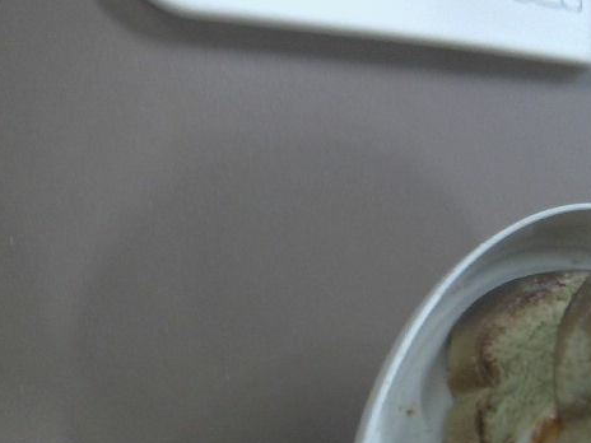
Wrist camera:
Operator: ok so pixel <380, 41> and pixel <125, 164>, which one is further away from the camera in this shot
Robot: pixel <380, 41>
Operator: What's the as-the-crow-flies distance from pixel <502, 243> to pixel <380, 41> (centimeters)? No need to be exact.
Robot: 14
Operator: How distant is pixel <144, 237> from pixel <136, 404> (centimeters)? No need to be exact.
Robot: 6
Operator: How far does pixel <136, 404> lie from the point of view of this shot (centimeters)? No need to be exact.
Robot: 22
